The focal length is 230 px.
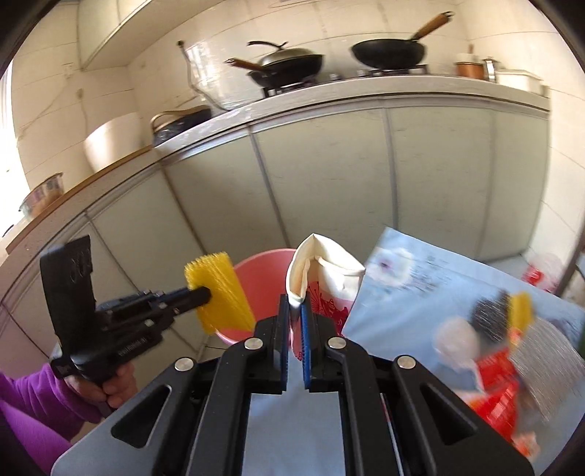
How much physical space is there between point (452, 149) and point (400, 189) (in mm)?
226

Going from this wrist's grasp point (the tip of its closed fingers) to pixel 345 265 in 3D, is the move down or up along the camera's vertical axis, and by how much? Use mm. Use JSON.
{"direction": "up", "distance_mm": 22}

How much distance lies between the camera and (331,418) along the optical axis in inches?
7.45

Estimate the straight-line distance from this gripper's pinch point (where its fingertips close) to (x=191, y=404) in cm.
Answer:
8.5

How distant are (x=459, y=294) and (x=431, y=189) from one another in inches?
18.75

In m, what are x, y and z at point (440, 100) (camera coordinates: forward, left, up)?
(0.444, -0.421, 0.403)

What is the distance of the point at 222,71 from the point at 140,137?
0.58m

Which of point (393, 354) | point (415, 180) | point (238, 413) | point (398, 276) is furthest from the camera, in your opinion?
point (415, 180)

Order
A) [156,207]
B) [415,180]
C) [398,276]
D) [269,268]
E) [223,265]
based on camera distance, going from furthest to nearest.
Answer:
[156,207], [415,180], [269,268], [398,276], [223,265]

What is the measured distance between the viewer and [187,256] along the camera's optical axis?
32.48 inches

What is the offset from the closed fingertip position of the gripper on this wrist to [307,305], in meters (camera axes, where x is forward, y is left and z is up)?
(-0.019, -0.006, 0.005)

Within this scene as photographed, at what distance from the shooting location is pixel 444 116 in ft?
1.54

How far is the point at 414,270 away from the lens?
0.32 metres

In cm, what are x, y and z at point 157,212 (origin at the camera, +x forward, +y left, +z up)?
(68.4, 47.7, 10.4)

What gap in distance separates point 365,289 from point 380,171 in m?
0.43

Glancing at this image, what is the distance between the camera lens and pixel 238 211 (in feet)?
2.56

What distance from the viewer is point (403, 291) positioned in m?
0.30

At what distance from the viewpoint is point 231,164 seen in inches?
26.72

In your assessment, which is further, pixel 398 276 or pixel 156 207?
pixel 156 207

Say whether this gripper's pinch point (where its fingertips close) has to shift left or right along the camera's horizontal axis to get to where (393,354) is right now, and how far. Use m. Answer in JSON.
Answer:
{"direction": "right", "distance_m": 0.122}

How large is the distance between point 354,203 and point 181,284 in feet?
2.23

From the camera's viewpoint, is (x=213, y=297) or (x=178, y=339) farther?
(x=178, y=339)

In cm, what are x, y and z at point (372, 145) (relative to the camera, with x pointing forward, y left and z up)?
(57.7, -22.8, 27.4)

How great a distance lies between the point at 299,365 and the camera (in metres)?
0.25

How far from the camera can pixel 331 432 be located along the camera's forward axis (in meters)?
0.17

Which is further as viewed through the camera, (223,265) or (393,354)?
(393,354)

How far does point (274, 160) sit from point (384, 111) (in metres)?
0.36
